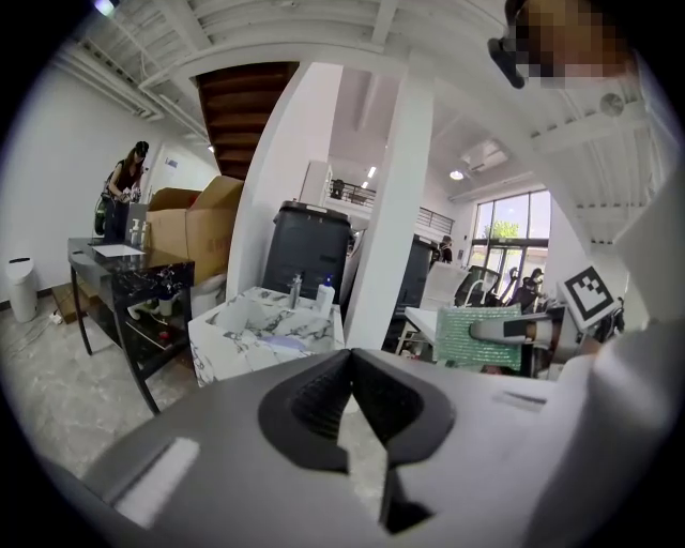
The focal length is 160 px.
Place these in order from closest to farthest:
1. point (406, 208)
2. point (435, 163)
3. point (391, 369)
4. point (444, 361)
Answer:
point (391, 369) < point (444, 361) < point (406, 208) < point (435, 163)

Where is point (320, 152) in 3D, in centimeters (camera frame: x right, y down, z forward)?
(-40.6, -196.1, 226.5)

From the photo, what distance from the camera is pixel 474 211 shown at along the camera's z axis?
5.13 metres

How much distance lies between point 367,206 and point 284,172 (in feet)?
14.44

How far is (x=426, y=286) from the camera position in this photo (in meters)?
1.42

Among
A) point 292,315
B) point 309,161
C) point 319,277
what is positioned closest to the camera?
point 292,315

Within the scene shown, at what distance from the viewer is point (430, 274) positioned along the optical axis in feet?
4.51

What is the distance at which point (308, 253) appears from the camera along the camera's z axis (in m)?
1.03

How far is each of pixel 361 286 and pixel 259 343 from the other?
1.793ft

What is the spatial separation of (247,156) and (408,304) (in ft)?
8.74

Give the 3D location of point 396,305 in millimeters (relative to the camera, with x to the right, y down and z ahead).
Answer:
(380, 251, 1150)

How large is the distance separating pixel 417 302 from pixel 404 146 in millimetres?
1105

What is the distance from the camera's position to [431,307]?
4.748 ft

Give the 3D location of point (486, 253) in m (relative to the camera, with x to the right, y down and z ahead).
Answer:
(4.980, -0.665, 4.593)

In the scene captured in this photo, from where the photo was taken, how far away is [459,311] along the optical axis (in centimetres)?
20.1

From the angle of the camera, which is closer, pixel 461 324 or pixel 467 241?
pixel 461 324

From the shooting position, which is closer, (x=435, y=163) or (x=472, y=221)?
(x=435, y=163)

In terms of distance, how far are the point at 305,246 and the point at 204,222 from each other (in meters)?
0.65

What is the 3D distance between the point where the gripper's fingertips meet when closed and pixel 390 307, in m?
0.76

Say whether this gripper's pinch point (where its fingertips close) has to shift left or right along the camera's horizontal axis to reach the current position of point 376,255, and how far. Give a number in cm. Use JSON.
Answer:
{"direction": "right", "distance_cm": 14.3}

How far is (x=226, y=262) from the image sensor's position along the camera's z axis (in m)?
1.05

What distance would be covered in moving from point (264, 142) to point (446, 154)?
6.17 metres

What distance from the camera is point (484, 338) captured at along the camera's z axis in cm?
15.8

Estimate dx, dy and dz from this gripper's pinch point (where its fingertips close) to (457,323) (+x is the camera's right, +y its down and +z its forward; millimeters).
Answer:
(152, 21, 86)

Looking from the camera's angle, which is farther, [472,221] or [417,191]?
[472,221]

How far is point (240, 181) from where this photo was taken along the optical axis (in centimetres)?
80.9

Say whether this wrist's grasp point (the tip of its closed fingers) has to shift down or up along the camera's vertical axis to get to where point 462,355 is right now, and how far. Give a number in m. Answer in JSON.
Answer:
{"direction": "down", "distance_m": 0.061}
